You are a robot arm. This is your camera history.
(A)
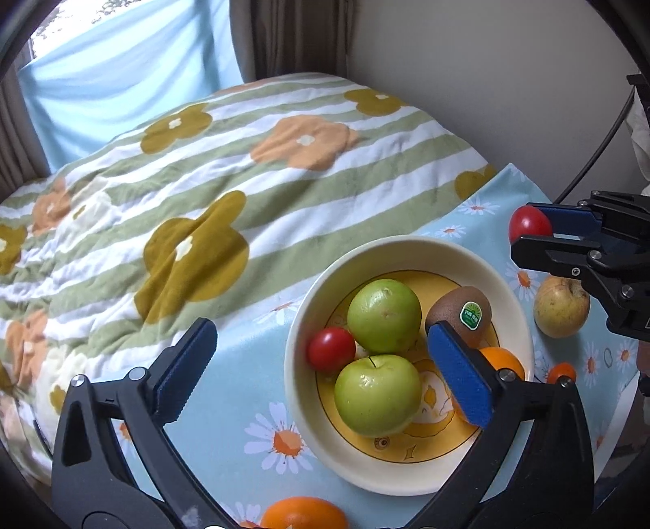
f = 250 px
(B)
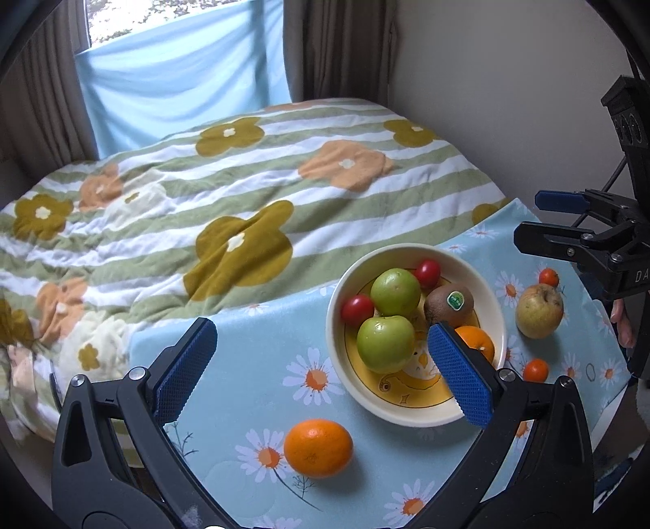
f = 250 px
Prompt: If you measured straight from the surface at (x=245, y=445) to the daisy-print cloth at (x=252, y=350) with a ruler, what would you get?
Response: 10.2 centimeters

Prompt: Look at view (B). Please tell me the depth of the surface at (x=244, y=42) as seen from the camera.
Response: 89.1 centimeters

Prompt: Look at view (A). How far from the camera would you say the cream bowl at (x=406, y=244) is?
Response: 19.6 centimeters

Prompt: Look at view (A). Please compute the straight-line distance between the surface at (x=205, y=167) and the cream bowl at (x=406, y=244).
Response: 54.4 centimeters

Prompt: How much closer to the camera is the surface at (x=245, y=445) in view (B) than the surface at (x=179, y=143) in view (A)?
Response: 43.2 centimeters

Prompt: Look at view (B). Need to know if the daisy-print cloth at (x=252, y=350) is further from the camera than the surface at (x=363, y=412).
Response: yes

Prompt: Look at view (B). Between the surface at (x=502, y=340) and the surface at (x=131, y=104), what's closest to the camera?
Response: the surface at (x=502, y=340)

